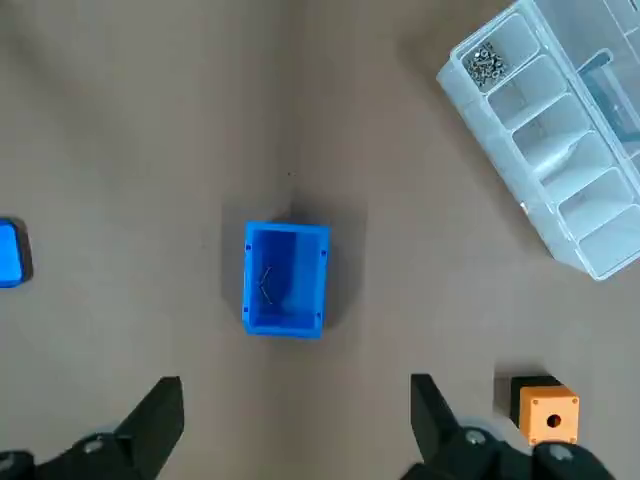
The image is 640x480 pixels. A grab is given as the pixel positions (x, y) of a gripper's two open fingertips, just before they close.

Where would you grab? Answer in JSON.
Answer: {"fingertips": [[310, 282], [333, 284]]}

